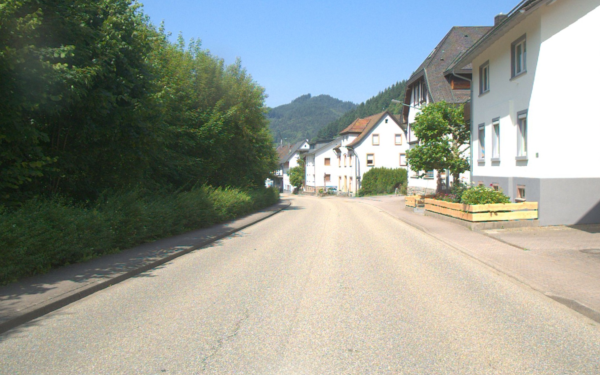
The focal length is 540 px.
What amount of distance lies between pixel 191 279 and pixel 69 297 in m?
2.27

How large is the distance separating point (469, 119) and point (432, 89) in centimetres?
1040

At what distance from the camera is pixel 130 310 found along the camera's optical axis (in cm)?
759

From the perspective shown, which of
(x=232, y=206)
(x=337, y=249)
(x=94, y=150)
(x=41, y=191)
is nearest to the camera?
(x=337, y=249)

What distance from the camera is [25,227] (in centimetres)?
940

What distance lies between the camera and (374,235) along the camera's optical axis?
17.9 m

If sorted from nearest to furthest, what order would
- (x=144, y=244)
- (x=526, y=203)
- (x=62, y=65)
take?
(x=62, y=65)
(x=144, y=244)
(x=526, y=203)

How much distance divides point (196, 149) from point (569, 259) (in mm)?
22480

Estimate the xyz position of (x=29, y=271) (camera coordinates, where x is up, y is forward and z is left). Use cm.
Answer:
(-139, 951, 469)

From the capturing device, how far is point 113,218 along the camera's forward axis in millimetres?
12803

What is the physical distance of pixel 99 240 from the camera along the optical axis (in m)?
12.3

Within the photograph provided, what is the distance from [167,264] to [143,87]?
23.4ft

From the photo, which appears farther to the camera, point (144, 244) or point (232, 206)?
point (232, 206)

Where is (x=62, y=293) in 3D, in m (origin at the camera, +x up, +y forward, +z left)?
(-1.57, 8.54, 3.71)

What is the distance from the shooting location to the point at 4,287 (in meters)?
8.91

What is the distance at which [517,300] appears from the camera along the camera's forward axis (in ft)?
25.1

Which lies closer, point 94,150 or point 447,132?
point 94,150

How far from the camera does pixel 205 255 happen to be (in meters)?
13.9

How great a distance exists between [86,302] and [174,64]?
2128 centimetres

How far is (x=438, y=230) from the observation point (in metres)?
19.1

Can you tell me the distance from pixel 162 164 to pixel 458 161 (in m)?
16.8

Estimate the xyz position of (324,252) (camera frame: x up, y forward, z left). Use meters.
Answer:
(-1.50, 13.13, -0.59)
